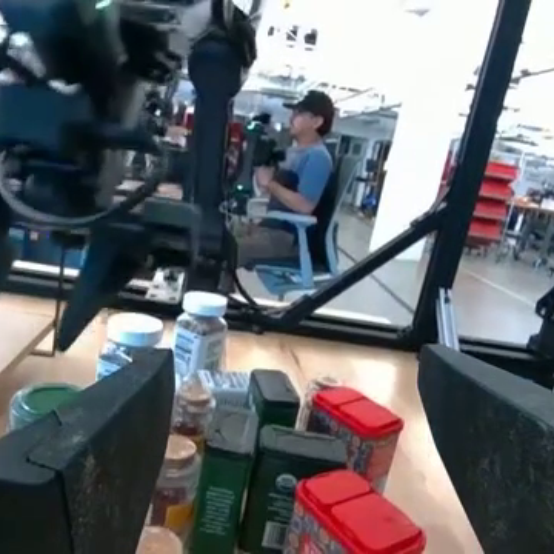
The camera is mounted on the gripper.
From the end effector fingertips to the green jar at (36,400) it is 21.3 cm.
